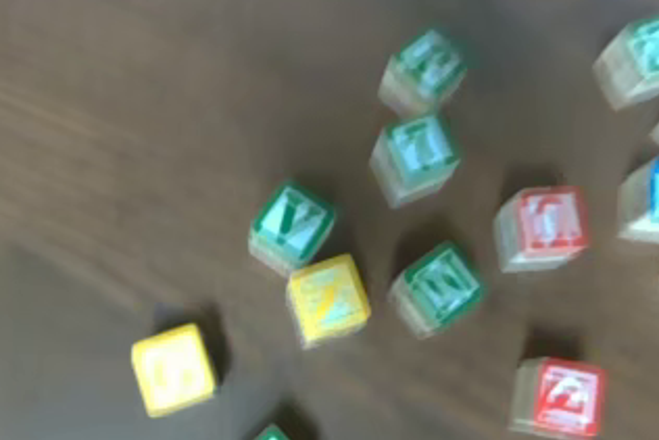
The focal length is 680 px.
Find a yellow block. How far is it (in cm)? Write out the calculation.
Position in the image: (326, 292)
Opposite edges: (293, 312), (362, 288)
Span in the image = √((362 - 293)² + (312 - 288)²) = 73 px
Real span ≈ 3.3 cm
Distance = focal length × real span / span in the image = 680 × 3.3 / 73 = 30.7 cm
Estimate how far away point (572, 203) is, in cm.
32.3
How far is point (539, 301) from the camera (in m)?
0.343
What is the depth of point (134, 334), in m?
0.329
